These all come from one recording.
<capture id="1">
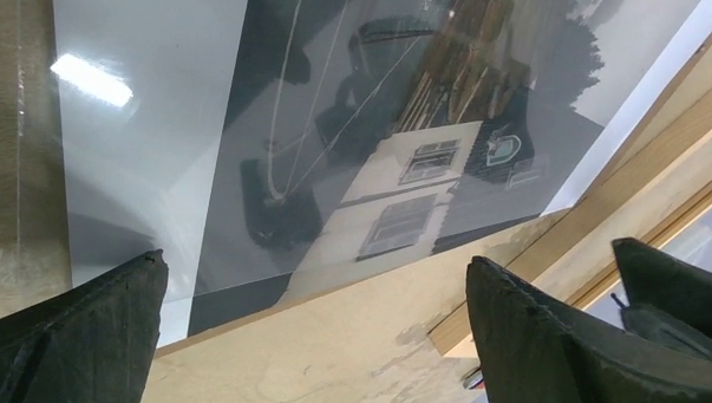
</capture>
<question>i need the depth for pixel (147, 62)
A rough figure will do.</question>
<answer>11 centimetres</answer>
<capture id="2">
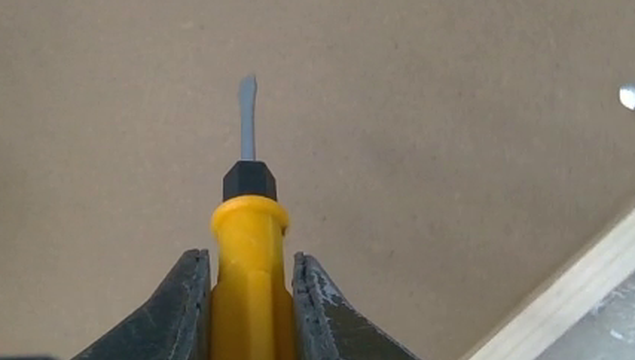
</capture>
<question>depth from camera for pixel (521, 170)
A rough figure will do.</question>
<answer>25 centimetres</answer>
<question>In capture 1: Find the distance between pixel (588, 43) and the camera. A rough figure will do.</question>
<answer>20 centimetres</answer>
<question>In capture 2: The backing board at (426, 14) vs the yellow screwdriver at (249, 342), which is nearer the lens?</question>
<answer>The yellow screwdriver</answer>
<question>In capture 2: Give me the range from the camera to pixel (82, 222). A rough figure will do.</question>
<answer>30 centimetres</answer>
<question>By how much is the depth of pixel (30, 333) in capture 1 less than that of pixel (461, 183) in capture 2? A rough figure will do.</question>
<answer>17 centimetres</answer>
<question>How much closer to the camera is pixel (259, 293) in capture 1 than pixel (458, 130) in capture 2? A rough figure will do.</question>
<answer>6 centimetres</answer>
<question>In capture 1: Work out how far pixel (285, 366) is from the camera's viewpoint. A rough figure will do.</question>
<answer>29 centimetres</answer>
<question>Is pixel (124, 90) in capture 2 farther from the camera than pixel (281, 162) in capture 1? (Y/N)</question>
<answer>Y</answer>
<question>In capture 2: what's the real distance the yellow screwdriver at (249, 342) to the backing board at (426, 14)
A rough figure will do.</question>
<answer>20 centimetres</answer>
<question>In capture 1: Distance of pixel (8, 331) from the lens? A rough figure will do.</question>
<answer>9 centimetres</answer>
